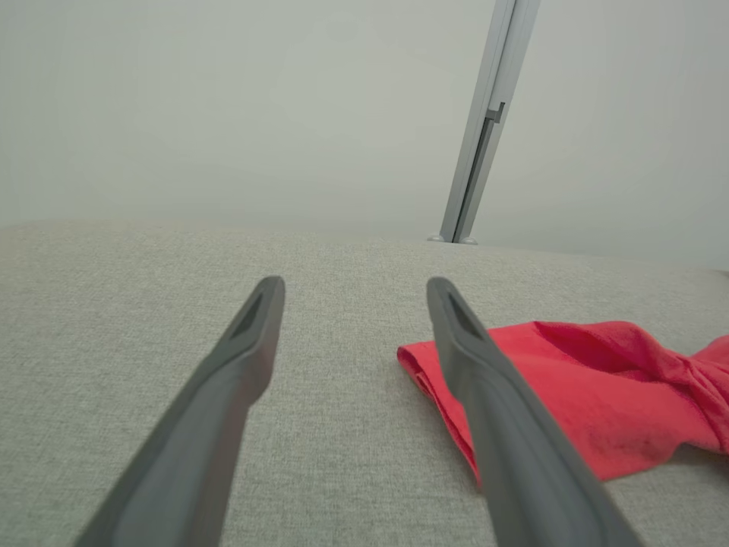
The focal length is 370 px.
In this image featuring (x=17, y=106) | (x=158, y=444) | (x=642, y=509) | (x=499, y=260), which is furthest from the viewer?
(x=17, y=106)

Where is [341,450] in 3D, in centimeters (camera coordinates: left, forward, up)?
(1.2, 19.9, -9.4)

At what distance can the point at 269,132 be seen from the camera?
0.638 metres

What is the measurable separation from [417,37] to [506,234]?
0.406m

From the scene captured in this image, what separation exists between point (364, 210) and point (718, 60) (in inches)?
25.84

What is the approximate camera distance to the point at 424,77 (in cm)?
59.7

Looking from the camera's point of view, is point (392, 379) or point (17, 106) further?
point (17, 106)

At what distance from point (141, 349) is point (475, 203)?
0.631 m

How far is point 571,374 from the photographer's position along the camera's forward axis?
214 mm

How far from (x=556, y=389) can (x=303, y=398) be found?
0.470ft

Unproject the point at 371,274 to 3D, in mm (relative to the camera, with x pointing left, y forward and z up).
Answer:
(-7, 353, -1)

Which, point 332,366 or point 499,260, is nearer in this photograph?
point 332,366

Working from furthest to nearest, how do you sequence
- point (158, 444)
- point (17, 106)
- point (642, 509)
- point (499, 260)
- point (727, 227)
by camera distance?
point (727, 227) → point (17, 106) → point (499, 260) → point (642, 509) → point (158, 444)

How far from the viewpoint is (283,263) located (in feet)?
1.170

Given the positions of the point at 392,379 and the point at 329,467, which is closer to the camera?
the point at 329,467

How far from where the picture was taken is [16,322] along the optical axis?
0.834 ft

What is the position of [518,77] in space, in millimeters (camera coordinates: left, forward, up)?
(-255, 600, 325)

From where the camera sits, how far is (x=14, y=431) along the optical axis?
18.8 centimetres

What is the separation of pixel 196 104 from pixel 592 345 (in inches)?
25.97

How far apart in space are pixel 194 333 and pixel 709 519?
323 millimetres

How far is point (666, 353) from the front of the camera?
22.0 cm

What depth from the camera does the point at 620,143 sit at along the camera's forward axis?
659mm

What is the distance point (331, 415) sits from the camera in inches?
8.50
